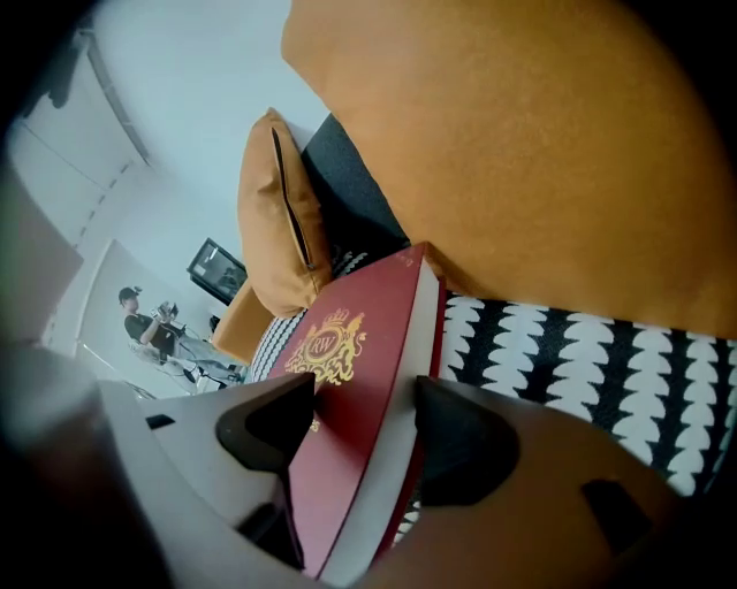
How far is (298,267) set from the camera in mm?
275

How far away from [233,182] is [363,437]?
1191 mm

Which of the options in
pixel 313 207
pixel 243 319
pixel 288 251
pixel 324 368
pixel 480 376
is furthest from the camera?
pixel 243 319

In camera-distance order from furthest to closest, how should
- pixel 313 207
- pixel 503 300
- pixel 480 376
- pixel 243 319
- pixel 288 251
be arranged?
pixel 243 319 → pixel 313 207 → pixel 288 251 → pixel 503 300 → pixel 480 376

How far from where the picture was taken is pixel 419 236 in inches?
6.96

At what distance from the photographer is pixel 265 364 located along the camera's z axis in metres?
0.447

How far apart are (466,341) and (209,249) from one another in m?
1.903

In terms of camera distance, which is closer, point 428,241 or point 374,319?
point 374,319

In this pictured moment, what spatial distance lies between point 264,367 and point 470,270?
54.6cm

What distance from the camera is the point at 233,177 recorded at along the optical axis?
674mm

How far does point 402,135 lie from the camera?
3.68 inches

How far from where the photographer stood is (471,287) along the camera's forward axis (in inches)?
7.02

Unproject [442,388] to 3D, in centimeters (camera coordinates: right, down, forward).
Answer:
(3.3, 4.3, 7.0)

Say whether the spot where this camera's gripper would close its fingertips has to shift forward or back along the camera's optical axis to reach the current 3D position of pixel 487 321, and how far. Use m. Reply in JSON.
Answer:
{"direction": "forward", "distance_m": 0.058}

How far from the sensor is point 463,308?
191 mm

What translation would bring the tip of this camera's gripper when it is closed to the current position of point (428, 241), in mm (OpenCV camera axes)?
(68, -106, 63)

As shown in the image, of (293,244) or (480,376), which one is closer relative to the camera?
(480,376)

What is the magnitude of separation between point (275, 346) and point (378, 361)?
461 millimetres

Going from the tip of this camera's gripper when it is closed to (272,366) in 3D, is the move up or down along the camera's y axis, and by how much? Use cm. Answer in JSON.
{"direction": "down", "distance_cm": 14.2}

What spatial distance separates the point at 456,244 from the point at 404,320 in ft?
0.311

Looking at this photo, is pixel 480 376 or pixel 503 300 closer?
pixel 480 376

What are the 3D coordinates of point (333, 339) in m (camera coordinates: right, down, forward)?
(-0.026, 0.034, 0.120)

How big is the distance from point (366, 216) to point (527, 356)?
0.353 metres

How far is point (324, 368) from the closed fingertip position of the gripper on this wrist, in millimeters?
23

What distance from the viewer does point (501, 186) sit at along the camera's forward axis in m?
0.085

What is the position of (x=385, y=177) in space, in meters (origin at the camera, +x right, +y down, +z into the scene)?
(0.015, -0.107, 0.146)

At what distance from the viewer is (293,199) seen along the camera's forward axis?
1.031 ft
